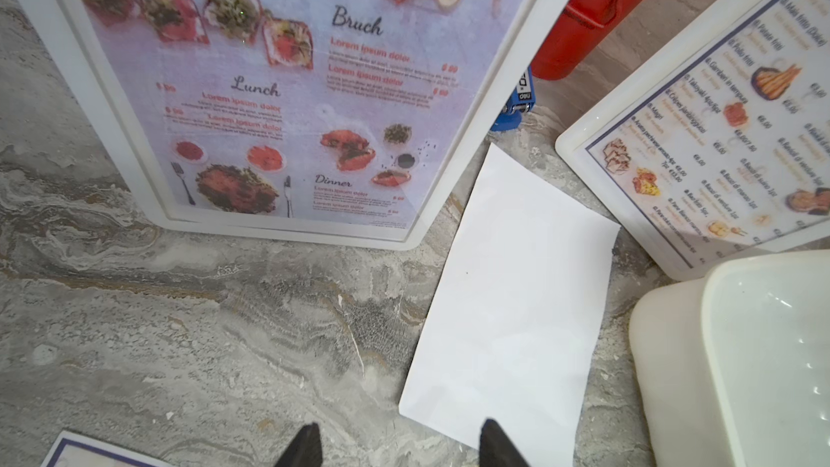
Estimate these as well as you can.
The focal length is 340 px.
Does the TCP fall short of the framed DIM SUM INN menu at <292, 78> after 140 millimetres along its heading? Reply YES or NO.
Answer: NO
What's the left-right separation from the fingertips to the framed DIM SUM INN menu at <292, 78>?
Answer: left 0.040 metres
